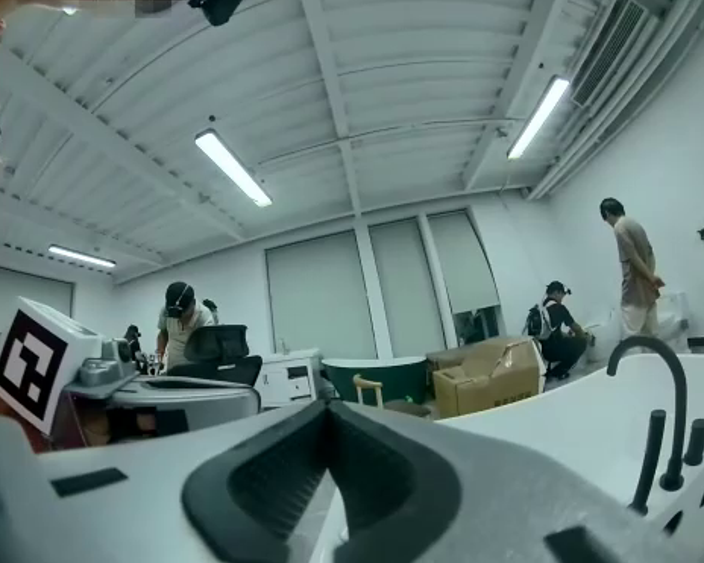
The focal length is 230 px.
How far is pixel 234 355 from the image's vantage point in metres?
1.002

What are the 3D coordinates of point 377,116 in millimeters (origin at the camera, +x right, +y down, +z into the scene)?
(277, -1628, 2005)

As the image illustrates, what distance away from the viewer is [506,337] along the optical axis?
1.959 meters

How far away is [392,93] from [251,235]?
2829 mm

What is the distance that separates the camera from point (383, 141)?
2367mm

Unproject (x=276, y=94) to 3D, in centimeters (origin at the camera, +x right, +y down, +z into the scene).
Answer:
(-58.1, -156.0, 154.2)

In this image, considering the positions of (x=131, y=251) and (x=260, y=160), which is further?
(x=131, y=251)

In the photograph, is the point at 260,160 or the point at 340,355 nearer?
the point at 260,160

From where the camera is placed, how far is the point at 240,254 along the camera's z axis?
12.045 ft

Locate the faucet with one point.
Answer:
[675, 421]

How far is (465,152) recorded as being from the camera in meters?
2.684

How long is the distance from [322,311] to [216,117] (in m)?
2.766

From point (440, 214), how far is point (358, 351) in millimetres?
2467

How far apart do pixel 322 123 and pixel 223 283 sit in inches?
116.85

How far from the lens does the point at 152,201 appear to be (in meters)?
2.240

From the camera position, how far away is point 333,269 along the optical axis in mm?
3540

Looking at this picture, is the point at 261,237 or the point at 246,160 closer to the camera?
the point at 246,160

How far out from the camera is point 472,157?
2739 mm
